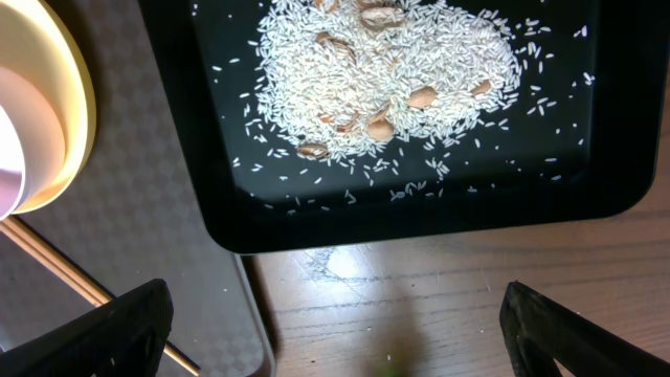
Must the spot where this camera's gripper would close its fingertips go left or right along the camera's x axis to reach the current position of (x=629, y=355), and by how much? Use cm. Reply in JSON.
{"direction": "right", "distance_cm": 5.3}

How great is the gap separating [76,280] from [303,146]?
0.240m

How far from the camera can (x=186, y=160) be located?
0.698 ft

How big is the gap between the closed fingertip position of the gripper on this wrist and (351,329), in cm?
21.7

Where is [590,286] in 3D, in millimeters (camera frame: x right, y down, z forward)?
(198, 76, 257)

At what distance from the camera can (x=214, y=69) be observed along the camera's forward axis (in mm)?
232

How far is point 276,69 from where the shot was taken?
0.741 ft

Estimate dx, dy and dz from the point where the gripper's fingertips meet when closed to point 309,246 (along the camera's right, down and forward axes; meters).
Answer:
(-0.015, 0.005, 0.132)

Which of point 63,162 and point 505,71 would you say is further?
point 63,162

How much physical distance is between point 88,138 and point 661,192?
1.330 feet

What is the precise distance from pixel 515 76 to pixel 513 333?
6.91 inches

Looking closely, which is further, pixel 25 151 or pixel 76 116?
pixel 76 116

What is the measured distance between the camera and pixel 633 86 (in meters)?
0.190

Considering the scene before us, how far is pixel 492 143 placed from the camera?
0.746 ft

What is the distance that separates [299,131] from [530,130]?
0.154 metres

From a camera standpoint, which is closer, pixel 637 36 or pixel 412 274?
pixel 637 36

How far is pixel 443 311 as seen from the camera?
278 millimetres

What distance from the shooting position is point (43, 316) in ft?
1.047

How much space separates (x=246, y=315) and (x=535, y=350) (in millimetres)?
256

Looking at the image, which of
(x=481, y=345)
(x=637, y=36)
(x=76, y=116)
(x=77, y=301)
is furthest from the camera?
(x=77, y=301)

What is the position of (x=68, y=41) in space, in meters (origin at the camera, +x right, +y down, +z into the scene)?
(-0.176, -0.097, 0.225)

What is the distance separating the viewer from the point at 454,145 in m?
0.230

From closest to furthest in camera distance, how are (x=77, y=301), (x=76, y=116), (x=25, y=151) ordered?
(x=25, y=151), (x=76, y=116), (x=77, y=301)

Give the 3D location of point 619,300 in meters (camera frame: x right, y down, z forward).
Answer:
(0.221, 0.087, 0.259)

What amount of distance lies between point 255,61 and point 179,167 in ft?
0.328

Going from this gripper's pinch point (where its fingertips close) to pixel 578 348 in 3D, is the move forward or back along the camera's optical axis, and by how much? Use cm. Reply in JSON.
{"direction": "back", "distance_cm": 2.7}

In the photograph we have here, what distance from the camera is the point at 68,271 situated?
0.970ft
